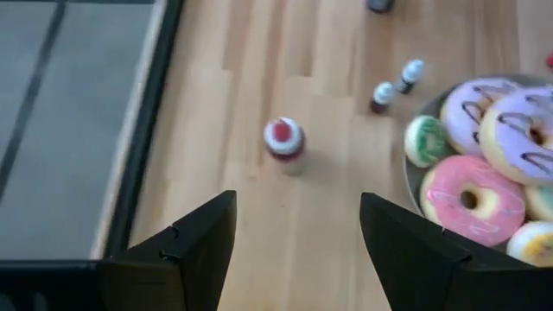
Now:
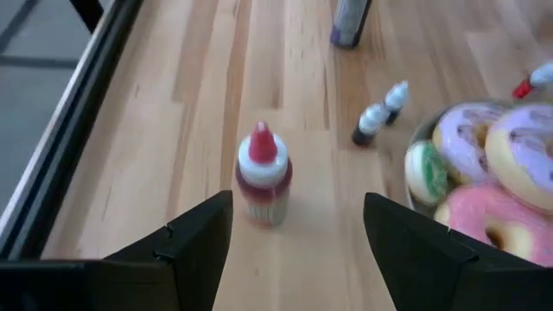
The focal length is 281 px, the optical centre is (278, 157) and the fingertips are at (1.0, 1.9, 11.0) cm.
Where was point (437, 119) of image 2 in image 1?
[447, 94]
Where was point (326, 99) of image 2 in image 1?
[351, 67]
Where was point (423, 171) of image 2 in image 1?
[417, 143]
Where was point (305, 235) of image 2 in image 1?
[322, 182]
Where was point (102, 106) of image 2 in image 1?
[169, 71]
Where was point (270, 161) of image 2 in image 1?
[287, 140]
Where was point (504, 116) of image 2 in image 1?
[501, 99]
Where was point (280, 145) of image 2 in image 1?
[295, 129]
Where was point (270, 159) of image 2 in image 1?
[287, 139]
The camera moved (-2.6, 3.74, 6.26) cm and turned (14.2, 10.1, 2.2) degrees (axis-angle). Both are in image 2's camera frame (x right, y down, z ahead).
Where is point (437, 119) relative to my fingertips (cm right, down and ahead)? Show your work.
Match in image 1: (447, 94)
Lens distortion: small
Corrected for the turn = (447, 94) rotated by (-14.2, -10.1, -2.2) degrees = (381, 162)
Shift in x = 381 - 437 = -56 px
Pixels from centre = 381 - 278 = 103 px
Depth = (focal length * move right - pixels from centre * move ahead) / shift = (281 * (-2.6) - 103 * 6.26) / (-56) = (-730.6 - 644.78) / (-56) = -1375.38 / (-56) = 24.6 cm
Right of the camera ≈ 14.1 cm
Down from the camera ≈ -3.4 cm
From the fingertips = (right, down, depth) - fingertips = (14.1, -3.4, 24.6) - (1.0, 1.9, 11.0) = (13.1, -5.3, 13.6) cm
Would closing now pinch that exact spot? no
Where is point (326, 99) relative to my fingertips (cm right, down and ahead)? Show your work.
Match in image 1: (351, 67)
Lens distortion: small
Corrected for the turn = (351, 67) rotated by (-14.2, -10.1, -2.2) degrees = (296, 139)
Shift in y = 139 - 99 = 40 px
Pixels from centre = 139 - 157 = -18 px
Depth = (focal length * move down - pixels from centre * move ahead) / shift = (281 * 3.74 - (-18) * 6.26) / 40 = (1050.94 - (-112.68)) / 40 = 1163.62 / 40 = 29.1 cm
Right of the camera = (x - centre x) * depth / focal length = (326 - 278) * 29.1 / 281 = 5.0 cm
Down from the camera = (y - centre y) * depth / focal length = (99 - 157) * 29.1 / 281 = -6.0 cm
From the fingertips = (right, down, depth) - fingertips = (5.0, -6.0, 29.1) - (1.0, 1.9, 11.0) = (4.0, -7.9, 18.1) cm
Would closing now pinch that exact spot? no
